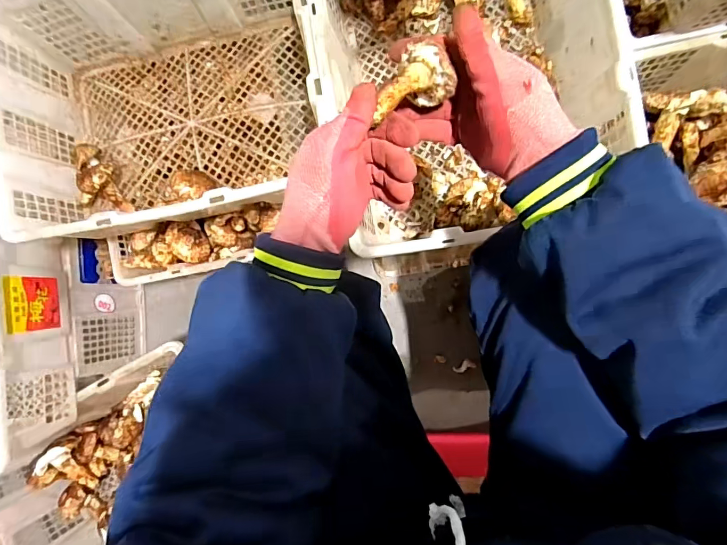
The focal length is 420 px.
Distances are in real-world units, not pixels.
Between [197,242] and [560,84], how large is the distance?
0.62 metres

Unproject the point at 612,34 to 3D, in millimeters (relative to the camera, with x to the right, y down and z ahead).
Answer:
(286, -273, 498)

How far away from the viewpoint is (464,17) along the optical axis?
0.962 feet

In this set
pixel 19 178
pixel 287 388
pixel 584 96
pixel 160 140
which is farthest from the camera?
pixel 160 140

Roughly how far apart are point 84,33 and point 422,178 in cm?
59.1

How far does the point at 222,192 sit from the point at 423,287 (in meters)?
0.43

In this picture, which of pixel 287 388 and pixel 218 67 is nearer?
pixel 287 388

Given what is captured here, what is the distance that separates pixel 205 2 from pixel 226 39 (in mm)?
77

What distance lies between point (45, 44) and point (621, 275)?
883 millimetres

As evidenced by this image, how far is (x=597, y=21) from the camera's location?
0.52m

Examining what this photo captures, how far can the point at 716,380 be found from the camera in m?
0.24

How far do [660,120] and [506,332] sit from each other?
59.7 cm

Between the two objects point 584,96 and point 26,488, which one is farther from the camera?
point 26,488

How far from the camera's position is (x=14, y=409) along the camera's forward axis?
61.0 cm

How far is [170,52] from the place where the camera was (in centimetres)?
72.9

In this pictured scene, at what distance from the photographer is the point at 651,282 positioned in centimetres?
25.4

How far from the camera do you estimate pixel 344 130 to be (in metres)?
0.29

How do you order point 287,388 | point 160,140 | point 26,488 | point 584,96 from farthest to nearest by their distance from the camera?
point 26,488, point 160,140, point 584,96, point 287,388

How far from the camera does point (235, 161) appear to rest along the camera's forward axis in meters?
0.70

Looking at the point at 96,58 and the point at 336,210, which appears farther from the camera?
the point at 96,58

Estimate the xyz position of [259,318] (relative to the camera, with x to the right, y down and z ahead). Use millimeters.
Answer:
(-66, 29, 266)

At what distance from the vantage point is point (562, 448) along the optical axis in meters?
0.34

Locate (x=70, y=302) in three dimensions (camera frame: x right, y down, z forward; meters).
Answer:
(-0.515, 0.054, 0.733)
